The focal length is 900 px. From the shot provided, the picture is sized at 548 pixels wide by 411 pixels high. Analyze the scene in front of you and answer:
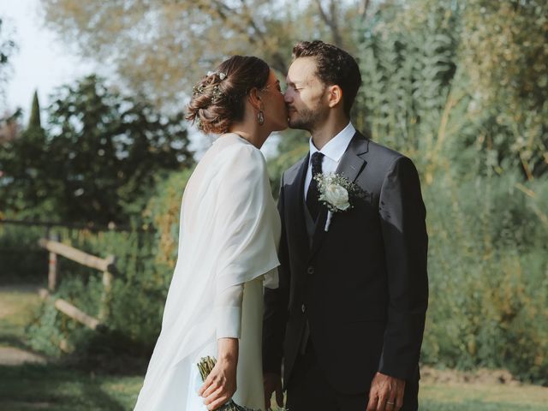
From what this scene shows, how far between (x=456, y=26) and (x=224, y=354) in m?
12.9

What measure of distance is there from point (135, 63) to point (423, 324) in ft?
48.3

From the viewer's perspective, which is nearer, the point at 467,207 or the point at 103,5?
the point at 467,207

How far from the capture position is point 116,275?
8.84m

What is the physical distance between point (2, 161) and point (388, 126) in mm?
6323

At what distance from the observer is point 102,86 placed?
14688mm

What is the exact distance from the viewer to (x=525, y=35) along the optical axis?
371 inches

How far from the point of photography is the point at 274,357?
11.2ft

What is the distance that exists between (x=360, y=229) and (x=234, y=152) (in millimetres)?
567

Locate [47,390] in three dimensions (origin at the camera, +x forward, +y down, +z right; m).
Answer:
(7.38, 1.51, -1.86)

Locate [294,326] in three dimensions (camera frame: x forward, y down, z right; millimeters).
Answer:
(3305, 445, 74)

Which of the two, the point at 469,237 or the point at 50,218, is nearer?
the point at 469,237

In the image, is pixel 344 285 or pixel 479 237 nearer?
pixel 344 285

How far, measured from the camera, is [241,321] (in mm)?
2912

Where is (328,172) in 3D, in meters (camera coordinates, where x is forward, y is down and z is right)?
(3.28, -0.12, 0.20)

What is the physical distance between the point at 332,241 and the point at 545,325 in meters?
5.89

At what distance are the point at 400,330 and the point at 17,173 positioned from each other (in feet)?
41.7

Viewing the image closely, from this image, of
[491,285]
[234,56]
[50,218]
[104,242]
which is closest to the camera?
[234,56]

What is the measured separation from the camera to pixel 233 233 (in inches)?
112

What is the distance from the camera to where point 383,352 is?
3039mm

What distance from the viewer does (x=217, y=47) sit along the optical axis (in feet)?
57.3

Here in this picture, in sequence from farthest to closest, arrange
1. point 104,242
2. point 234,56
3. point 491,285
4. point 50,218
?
1. point 50,218
2. point 104,242
3. point 491,285
4. point 234,56

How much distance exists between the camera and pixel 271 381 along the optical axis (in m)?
3.40
